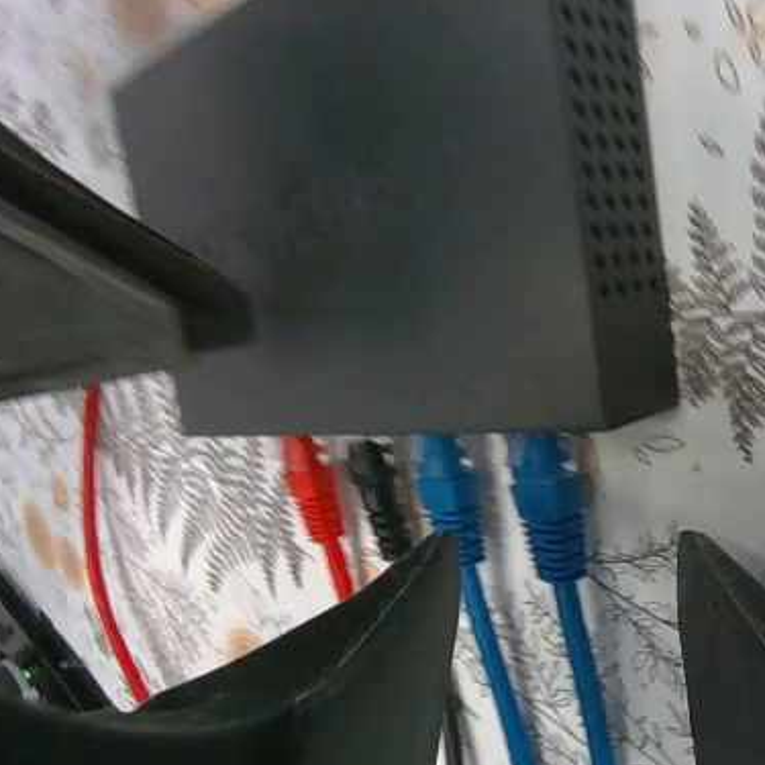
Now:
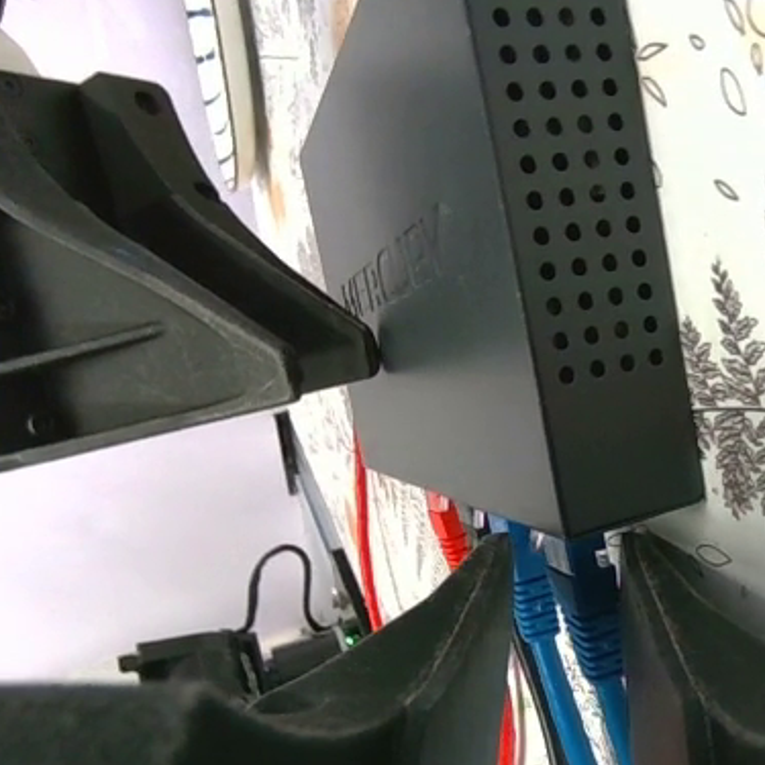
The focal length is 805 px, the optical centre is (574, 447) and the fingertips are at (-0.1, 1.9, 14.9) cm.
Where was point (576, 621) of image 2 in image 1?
[545, 526]
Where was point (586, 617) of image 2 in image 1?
[558, 520]
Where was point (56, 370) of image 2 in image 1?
out of view
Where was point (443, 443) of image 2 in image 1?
[357, 388]
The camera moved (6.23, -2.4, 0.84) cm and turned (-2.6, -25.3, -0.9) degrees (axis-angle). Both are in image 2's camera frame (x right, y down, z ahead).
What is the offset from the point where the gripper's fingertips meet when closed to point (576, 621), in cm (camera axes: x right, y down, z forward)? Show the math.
Match in image 1: (545, 526)
Lens distortion: small
Corrected for the turn = (545, 526) rotated by (2.6, 25.3, 0.9) degrees = (918, 496)
Shift in x = 918 - 576 = 342 px
Pixels from centre = 918 - 574 = 344 px
Depth = (focal length · move right - pixels from centre · move ahead) / shift = (805 · 6.23 - 344 · 0.84) / 342 = (5015.15 - 288.96) / 342 = 4726.19 / 342 = 13.8 cm
Right of the camera = (x - centre x) · depth / focal length = (576 - 574) · 13.8 / 805 = 0.0 cm
Down from the camera = (y - centre y) · depth / focal length = (621 - 447) · 13.8 / 805 = 3.0 cm
Offset = (right, down, depth) - fingertips = (0.0, 3.0, 13.8) - (-0.1, 1.9, 14.9) = (0.1, 1.1, -1.1) cm
Is that point where the fingertips would close? yes
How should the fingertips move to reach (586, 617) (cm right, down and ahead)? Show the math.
Match in image 1: (558, 520)
Lens distortion: small
Corrected for the turn = (558, 520) rotated by (2.6, 25.3, 0.9) degrees = (934, 491)
Shift in x = 934 - 586 = 348 px
Pixels from centre = 934 - 574 = 360 px
Depth = (focal length · move right - pixels from centre · move ahead) / shift = (805 · 6.23 - 360 · 0.84) / 348 = (5015.15 - 302.4) / 348 = 4712.75 / 348 = 13.5 cm
Right of the camera = (x - centre x) · depth / focal length = (586 - 574) · 13.5 / 805 = 0.2 cm
Down from the camera = (y - centre y) · depth / focal length = (617 - 447) · 13.5 / 805 = 2.9 cm
Offset = (right, down, depth) - fingertips = (0.2, 2.9, 13.5) - (-0.1, 1.9, 14.9) = (0.3, 1.0, -1.4) cm
Is that point where the fingertips would close? yes
